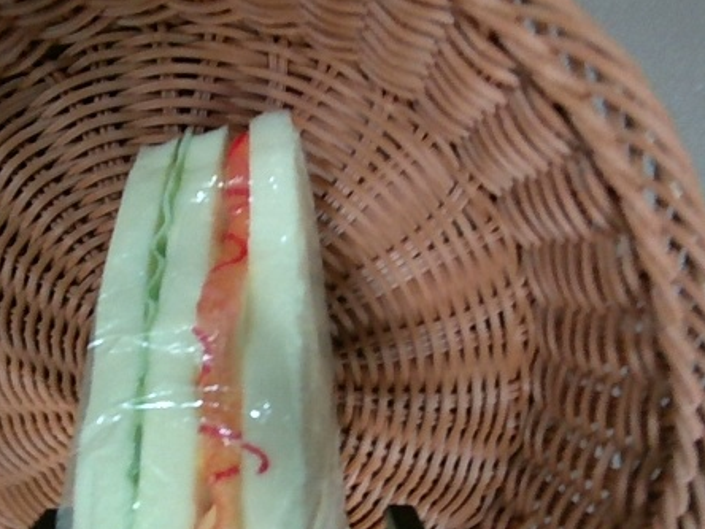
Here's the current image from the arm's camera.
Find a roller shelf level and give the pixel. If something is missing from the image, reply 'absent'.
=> absent
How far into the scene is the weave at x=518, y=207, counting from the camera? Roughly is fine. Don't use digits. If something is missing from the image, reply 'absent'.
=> seven inches
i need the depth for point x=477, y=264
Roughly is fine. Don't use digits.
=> seven inches
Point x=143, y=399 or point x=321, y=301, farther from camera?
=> point x=321, y=301
